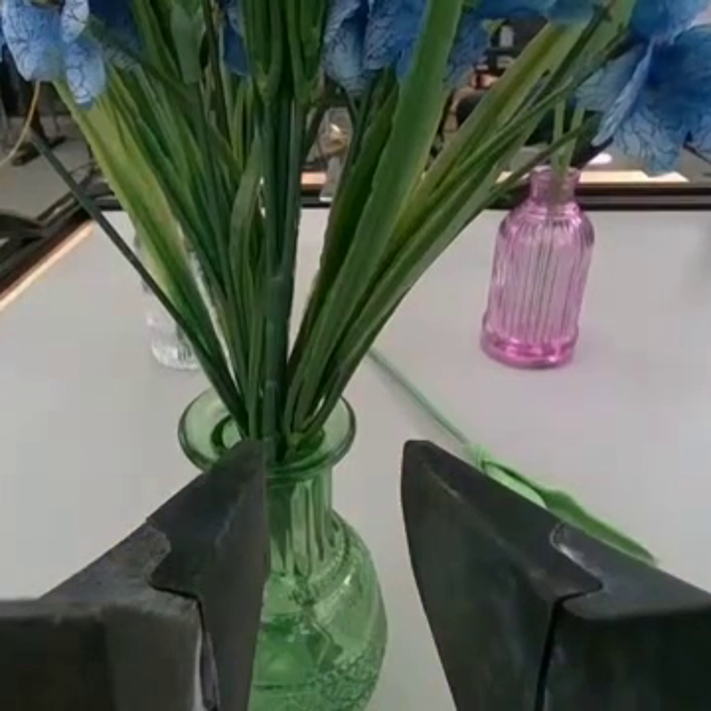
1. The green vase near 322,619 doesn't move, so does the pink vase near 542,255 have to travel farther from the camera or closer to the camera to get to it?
Closer.
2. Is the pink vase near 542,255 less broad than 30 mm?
No.
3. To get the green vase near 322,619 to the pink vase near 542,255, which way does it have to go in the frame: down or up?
Up.
